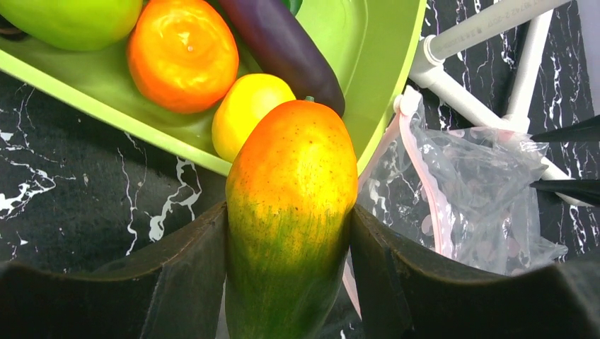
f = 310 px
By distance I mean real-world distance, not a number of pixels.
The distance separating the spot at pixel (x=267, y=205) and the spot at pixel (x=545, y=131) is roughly 567 mm.
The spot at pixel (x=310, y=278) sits 116 mm from the camera.
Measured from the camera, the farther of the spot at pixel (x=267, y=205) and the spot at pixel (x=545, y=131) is the spot at pixel (x=545, y=131).
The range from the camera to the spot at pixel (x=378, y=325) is 91 mm.
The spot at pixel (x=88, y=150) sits 230 mm from the camera.
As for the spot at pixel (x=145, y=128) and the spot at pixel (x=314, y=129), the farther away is the spot at pixel (x=145, y=128).
